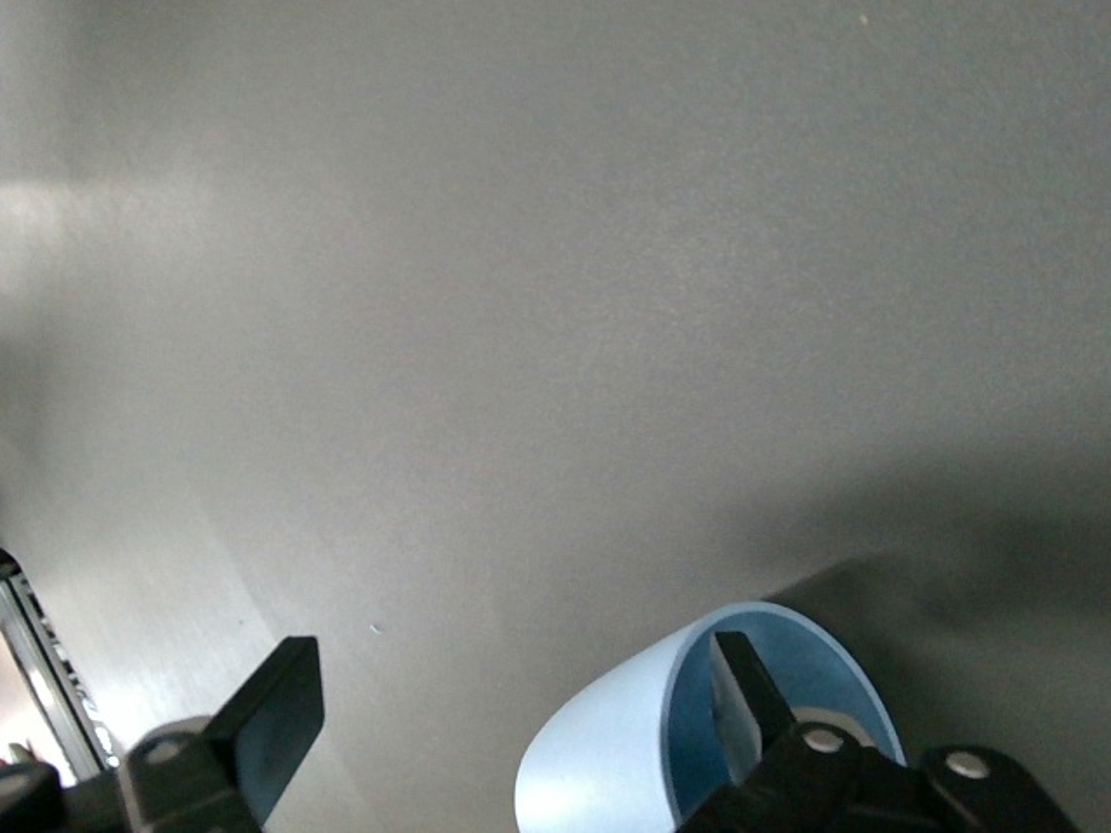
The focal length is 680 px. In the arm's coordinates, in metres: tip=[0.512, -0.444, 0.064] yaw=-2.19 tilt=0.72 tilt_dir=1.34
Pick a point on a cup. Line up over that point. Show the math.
Cup: at (608, 755)
Spot straight below the gripper: (671, 554)
Gap right in the picture ≈ 0.020 m, ignoring height (the point only appears left of the landing spot because of the viewpoint)
Gap up in the picture ≈ -0.019 m
Picture right, in the arm's axes = (cos(yaw), sin(yaw)) = (cos(-2.19), sin(-2.19)) = (-0.580, -0.814)
Picture up, in the arm's axes = (-sin(yaw), cos(yaw)) = (0.814, -0.580)
Move = gap right × picture right + gap up × picture up = 0.020 × (-0.580, -0.814) + (-0.019) × (0.814, -0.580) = (-0.027, -0.005) m
Goal = tip + move = (0.512, -0.444) + (-0.027, -0.005) = (0.485, -0.449) m
Length of the move = √((-0.027)² + (-0.005)²) = 0.027 m
Lined up before the move (within 0.02 m)? 0.027 ≥ 0.02, so no
